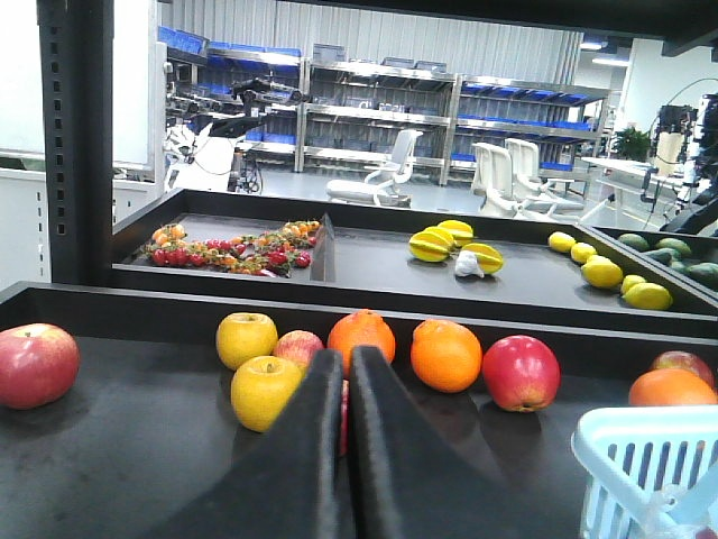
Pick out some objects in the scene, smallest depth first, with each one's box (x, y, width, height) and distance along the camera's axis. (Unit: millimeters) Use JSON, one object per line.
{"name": "light blue plastic basket", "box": [571, 405, 147, 134], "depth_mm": 431}
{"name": "red apple", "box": [0, 323, 80, 87], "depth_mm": 578}
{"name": "yellow apple", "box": [230, 356, 74, 76], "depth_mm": 584}
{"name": "orange fruit", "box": [629, 368, 89, 37], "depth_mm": 644}
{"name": "red apple", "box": [482, 335, 79, 77], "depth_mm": 663}
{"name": "red apple", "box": [271, 330, 53, 41], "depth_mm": 686}
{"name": "orange fruit", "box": [411, 319, 71, 74], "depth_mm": 695}
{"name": "yellow apple", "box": [215, 312, 63, 59], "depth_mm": 698}
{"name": "orange fruit", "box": [326, 309, 70, 69], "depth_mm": 715}
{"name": "red apple", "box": [650, 350, 65, 37], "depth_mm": 731}
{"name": "yellow lemon", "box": [622, 282, 51, 28], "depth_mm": 1078}
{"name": "yellow lemon", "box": [620, 274, 26, 20], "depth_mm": 1157}
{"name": "yellow lemon", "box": [581, 259, 42, 30], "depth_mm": 1201}
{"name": "yellow lemon", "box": [570, 243, 27, 21], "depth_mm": 1375}
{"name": "yellow lemon", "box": [547, 231, 30, 22], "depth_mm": 1469}
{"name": "green avocado", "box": [655, 237, 37, 20], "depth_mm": 1489}
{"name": "green avocado", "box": [617, 232, 33, 21], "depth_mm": 1493}

